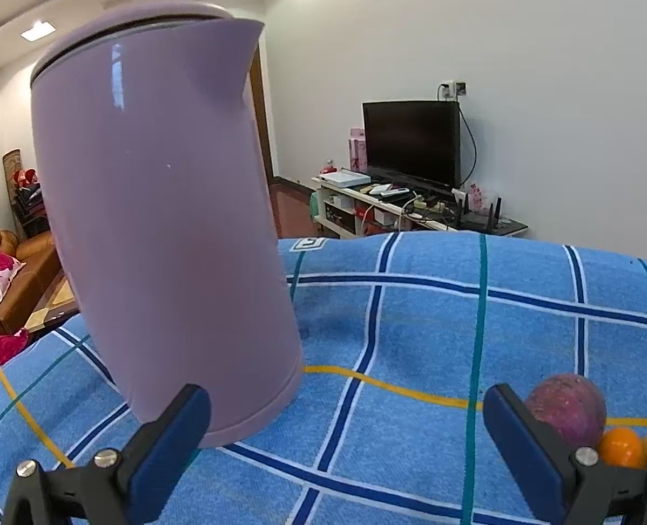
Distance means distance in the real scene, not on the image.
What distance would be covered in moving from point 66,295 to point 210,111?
54.26 inches

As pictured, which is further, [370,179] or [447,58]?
[370,179]

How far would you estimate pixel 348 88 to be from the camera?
2.36m

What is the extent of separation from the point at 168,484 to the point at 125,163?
11.3 centimetres

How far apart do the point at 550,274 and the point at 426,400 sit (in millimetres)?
135

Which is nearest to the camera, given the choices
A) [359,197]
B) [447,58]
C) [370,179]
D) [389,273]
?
[389,273]

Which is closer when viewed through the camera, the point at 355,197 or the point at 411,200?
the point at 411,200

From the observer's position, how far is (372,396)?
0.19m

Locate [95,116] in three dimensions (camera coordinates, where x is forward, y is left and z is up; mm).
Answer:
(97, 90, 59)

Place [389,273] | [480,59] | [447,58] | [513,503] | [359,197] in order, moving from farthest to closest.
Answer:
1. [359,197]
2. [447,58]
3. [480,59]
4. [389,273]
5. [513,503]

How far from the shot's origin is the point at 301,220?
306.2 centimetres

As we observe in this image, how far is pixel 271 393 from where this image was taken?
7.27 inches

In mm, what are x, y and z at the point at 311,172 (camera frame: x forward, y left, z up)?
(3360, 128, 940)

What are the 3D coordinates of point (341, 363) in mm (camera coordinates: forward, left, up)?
(221, -12, -70)

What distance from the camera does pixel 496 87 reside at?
1252mm

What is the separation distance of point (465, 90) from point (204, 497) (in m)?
1.82

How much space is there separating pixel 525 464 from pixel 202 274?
0.472 ft

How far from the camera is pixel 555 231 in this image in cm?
119.1

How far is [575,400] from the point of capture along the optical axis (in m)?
0.12

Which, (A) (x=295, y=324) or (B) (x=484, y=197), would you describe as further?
(B) (x=484, y=197)

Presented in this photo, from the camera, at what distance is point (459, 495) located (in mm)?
120

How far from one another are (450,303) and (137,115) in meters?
0.21

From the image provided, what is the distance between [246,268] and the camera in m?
0.16
